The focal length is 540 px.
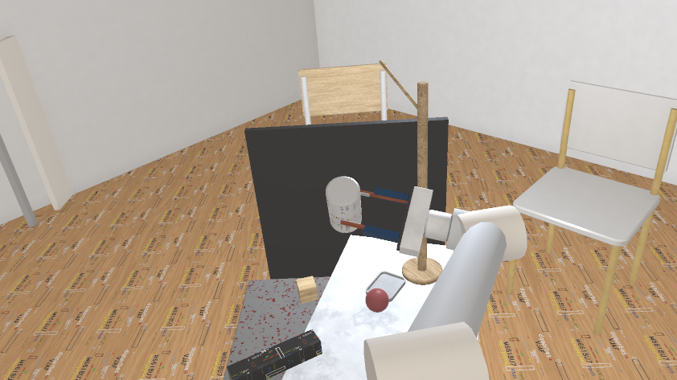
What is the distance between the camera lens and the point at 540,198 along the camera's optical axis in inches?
84.97

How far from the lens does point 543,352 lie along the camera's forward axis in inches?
81.43

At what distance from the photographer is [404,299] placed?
4.385 feet

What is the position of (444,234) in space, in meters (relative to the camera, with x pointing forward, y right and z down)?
(1.014, 0.198, 0.085)

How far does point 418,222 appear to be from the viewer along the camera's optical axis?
103.1 cm

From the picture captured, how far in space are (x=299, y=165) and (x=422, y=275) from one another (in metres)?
0.48

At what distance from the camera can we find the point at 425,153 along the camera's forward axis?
1.23 m

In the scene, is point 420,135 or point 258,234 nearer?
point 420,135

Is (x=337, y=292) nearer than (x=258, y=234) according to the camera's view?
Yes

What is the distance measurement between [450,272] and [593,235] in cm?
140.2

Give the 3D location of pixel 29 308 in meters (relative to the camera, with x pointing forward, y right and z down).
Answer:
(2.522, -1.427, 0.549)

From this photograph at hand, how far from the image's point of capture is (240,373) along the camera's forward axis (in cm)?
112.3

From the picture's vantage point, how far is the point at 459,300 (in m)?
0.68

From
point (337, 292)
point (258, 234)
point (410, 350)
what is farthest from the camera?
point (258, 234)

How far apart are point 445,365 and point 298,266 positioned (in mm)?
1248

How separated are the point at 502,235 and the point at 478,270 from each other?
20.7cm

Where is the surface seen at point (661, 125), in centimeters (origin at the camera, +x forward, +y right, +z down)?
(200.6, 120.6, -24.0)

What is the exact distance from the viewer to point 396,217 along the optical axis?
5.439ft

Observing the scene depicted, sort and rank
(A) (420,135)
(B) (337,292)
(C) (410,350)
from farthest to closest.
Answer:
(B) (337,292) > (A) (420,135) > (C) (410,350)

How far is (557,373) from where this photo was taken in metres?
1.98

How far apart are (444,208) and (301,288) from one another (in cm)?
54.3

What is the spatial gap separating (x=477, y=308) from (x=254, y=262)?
210.3cm

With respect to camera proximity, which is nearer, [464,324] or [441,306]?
[464,324]
